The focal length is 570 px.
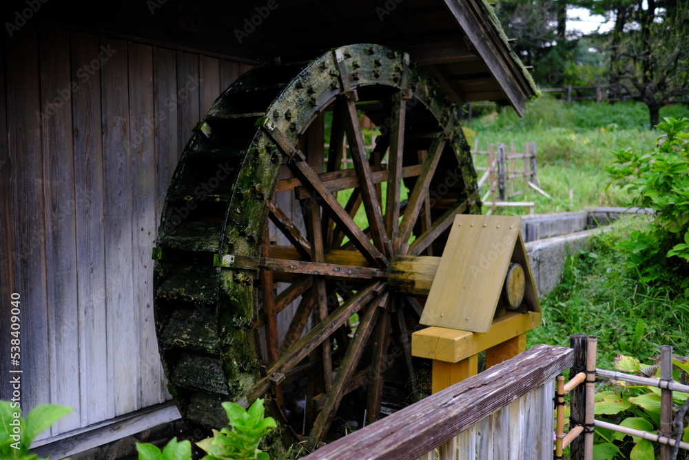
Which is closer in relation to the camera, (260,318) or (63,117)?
(63,117)

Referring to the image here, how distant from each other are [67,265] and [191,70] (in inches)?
60.9

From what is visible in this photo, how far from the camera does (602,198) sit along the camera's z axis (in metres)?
10.2

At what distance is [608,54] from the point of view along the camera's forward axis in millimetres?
22891

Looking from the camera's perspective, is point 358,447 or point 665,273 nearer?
point 358,447

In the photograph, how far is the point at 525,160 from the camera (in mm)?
13789

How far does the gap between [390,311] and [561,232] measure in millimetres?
4875

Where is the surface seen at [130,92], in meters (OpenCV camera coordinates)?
(-1.32, -0.84, 3.52)

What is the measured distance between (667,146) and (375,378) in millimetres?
3070

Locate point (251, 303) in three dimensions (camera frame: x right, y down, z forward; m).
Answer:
(-0.50, 0.40, 3.07)

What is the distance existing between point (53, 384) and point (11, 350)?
320mm

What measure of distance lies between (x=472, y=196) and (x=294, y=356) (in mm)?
2506

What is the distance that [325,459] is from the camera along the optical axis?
135 cm

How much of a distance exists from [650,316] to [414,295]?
2.37 meters

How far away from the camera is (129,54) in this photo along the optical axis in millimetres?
3498

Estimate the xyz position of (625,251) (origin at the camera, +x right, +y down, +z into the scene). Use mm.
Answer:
(2893, 220, 5902)

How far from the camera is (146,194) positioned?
3668 millimetres

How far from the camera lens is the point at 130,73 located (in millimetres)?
3510

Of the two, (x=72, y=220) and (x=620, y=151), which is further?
(x=620, y=151)

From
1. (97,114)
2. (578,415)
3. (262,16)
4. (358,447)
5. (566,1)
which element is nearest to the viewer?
(358,447)

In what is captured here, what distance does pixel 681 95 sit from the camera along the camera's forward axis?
62.4 ft

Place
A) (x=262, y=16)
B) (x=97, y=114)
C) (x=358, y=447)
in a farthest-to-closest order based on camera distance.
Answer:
(x=262, y=16) > (x=97, y=114) > (x=358, y=447)

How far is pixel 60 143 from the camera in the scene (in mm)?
3160
